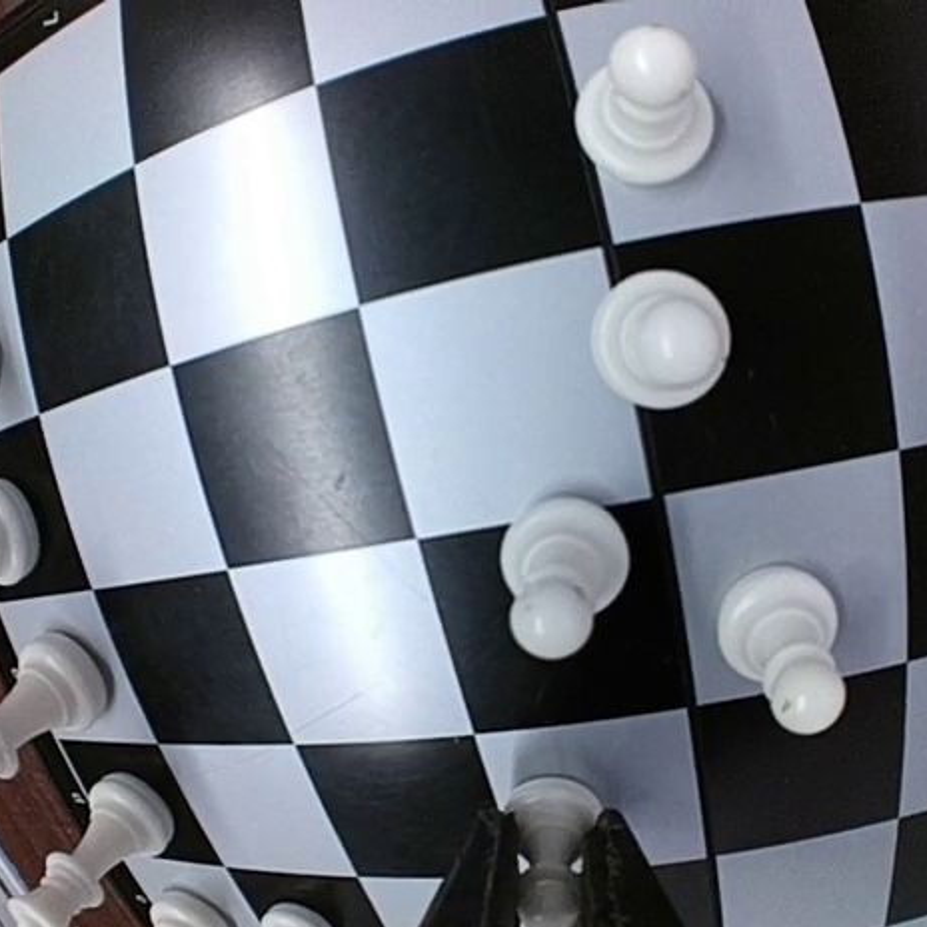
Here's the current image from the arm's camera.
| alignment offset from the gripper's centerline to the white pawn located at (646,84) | 0.8cm right, then 9.7cm up |
